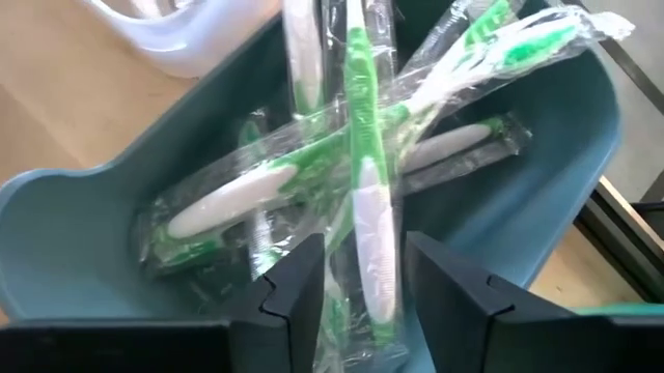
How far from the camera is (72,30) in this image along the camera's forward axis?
0.171 metres

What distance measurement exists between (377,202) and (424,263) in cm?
3.7

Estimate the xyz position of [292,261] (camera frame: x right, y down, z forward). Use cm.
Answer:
(-1.1, 1.8, 8.1)

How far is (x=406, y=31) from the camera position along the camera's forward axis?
0.165 metres

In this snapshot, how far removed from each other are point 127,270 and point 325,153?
90 mm

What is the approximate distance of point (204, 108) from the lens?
5.50 inches

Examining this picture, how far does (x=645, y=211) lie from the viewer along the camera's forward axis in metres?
0.241

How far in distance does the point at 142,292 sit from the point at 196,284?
2.7 centimetres

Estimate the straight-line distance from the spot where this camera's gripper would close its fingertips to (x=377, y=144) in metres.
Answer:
0.037

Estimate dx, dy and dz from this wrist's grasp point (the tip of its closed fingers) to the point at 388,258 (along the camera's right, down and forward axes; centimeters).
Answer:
(0.8, 0.8, 1.2)

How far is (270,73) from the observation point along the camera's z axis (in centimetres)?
15.6

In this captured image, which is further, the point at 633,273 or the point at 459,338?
the point at 633,273

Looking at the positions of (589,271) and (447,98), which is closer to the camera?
(447,98)

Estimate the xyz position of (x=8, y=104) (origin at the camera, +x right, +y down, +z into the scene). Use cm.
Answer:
(-16.0, -4.0, 16.1)

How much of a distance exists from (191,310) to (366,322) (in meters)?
0.081

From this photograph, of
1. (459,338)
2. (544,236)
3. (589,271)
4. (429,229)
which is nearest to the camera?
(459,338)

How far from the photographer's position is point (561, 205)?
0.128m

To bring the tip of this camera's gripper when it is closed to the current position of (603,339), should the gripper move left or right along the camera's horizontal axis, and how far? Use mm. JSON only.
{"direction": "right", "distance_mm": 19}

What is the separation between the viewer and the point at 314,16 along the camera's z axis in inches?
5.13

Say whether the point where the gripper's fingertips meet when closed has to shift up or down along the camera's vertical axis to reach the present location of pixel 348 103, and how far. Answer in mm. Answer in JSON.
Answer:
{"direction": "up", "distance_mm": 50}

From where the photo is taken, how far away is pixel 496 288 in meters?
0.068

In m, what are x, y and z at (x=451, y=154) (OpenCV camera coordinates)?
(0.057, -0.016, 0.168)

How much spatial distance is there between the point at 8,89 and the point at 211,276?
0.442ft

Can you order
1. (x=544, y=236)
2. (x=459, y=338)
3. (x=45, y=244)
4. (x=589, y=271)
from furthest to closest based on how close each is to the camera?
(x=589, y=271)
(x=544, y=236)
(x=45, y=244)
(x=459, y=338)

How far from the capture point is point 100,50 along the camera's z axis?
0.173 m

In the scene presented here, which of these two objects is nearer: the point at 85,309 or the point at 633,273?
the point at 85,309

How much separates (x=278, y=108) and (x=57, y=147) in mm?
110
